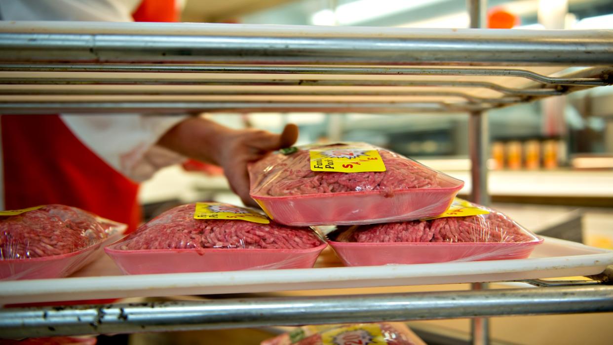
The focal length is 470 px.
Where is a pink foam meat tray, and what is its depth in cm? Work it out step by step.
Location: (209, 259)
Edges: (113, 259), (317, 255)
Size in pixels = sqrt((317 - 113)**2 + (259 - 255)**2) = 204 px
Physical size ~ 24.5 cm
Distance = focal length * physical size / size in pixels = 470 * 24.5 / 204 = 56.4 cm
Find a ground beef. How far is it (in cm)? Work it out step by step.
Location: (214, 233)
Edges: (130, 235), (319, 240)
Size in pixels = sqrt((319 - 130)**2 + (240 - 235)**2) = 189 px
Physical size ~ 23.8 cm
Distance = focal length * physical size / size in pixels = 470 * 23.8 / 189 = 59.2 cm
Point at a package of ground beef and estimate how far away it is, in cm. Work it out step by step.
Location: (213, 243)
Edges: (105, 248), (322, 241)
Size in pixels = sqrt((322 - 105)**2 + (248 - 241)**2) = 217 px
Physical size ~ 26.6 cm
Distance = focal length * physical size / size in pixels = 470 * 26.6 / 217 = 57.6 cm
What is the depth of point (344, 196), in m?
0.59
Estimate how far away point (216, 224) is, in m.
0.60
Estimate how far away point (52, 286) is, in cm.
48.5
